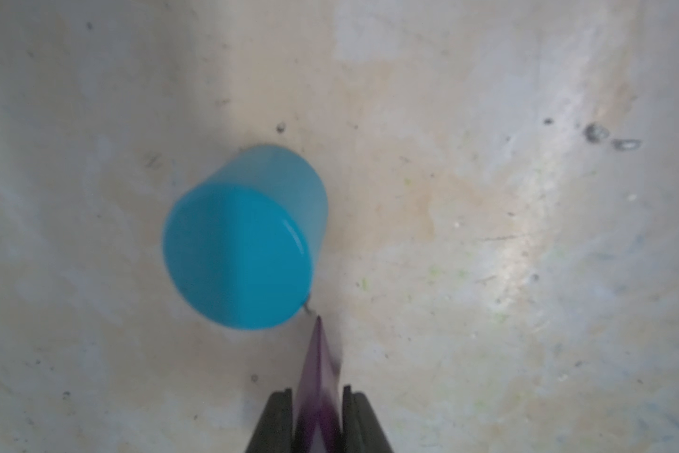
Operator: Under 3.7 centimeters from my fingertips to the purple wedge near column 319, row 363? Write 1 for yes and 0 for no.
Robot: 1
